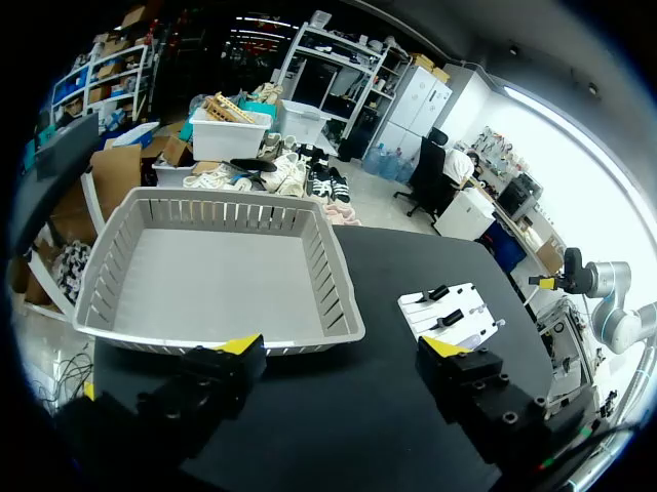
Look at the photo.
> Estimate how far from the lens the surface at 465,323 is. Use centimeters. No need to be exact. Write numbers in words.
forty-one centimetres
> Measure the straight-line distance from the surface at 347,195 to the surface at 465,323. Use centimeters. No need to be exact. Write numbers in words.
seventy-five centimetres
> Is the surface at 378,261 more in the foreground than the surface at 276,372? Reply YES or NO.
NO
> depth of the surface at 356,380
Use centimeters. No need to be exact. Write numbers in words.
twenty-six centimetres
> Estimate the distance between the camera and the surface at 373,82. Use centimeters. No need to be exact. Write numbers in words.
two hundred twenty-five centimetres
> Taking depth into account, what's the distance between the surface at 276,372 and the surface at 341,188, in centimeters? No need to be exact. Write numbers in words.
eighty-eight centimetres
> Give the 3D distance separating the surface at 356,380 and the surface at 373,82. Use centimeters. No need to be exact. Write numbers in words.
three hundred thirty centimetres
